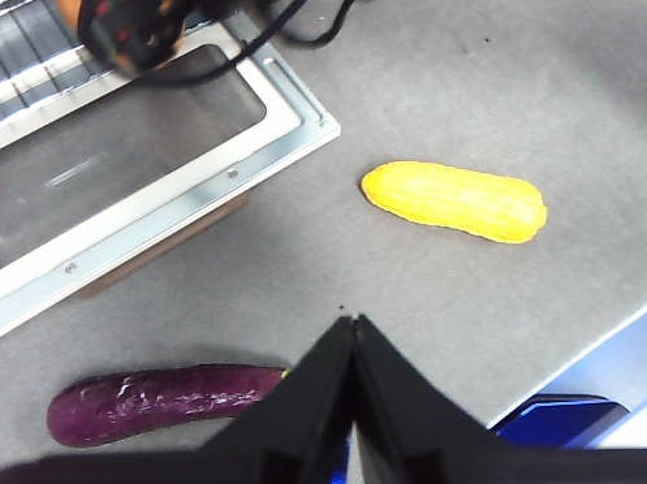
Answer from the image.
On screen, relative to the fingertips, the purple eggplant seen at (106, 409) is lower.
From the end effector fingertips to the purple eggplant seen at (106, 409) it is 296 millimeters.
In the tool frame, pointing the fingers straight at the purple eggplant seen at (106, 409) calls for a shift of 151 millimeters to the left and 167 millimeters down.
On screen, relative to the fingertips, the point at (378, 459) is lower.
